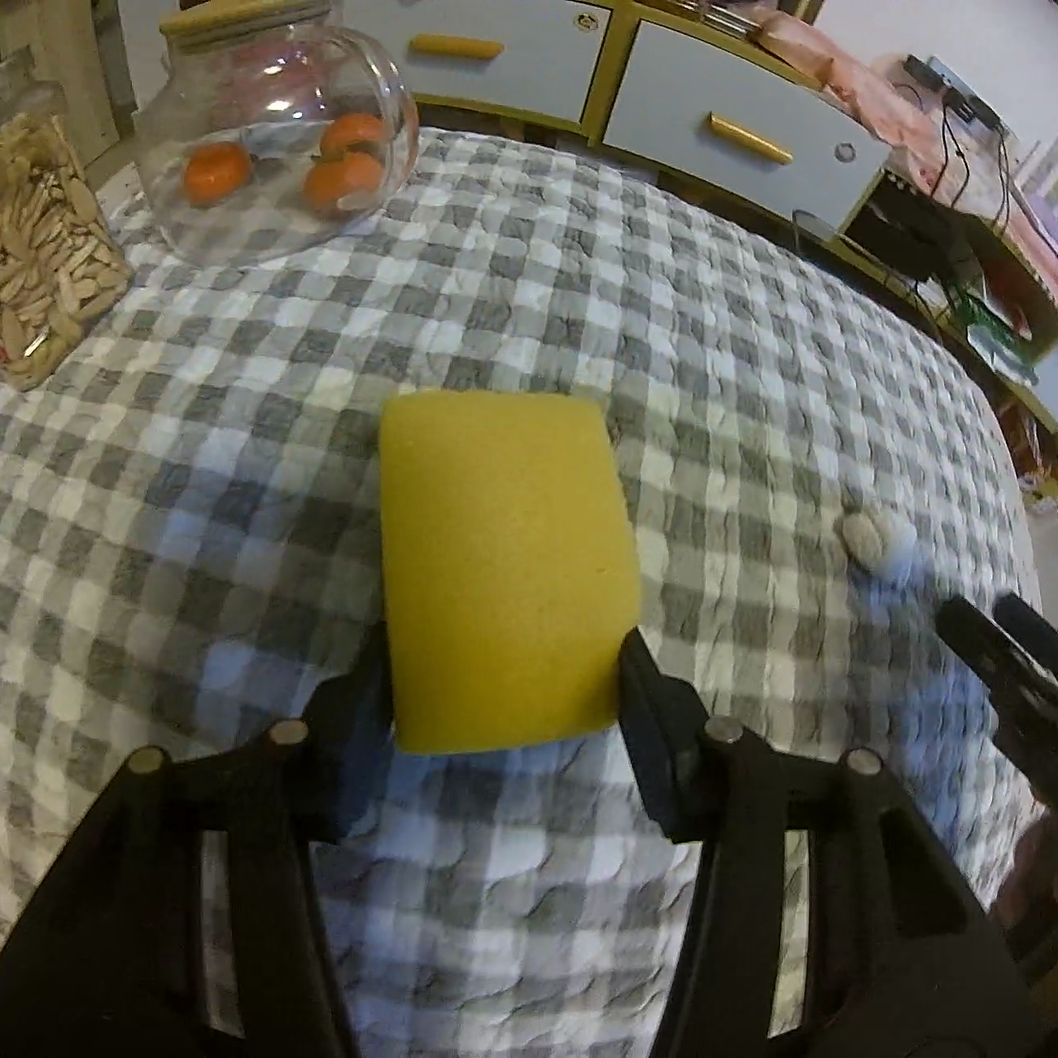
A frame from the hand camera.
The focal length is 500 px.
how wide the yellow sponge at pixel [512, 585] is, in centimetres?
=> approximately 5.8cm
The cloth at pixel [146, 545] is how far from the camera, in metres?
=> approximately 0.134m
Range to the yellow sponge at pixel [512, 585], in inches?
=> approximately 4.1in
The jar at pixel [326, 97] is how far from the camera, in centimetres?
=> approximately 14.0cm
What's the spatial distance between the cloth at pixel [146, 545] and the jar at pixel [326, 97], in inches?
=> approximately 7.2in
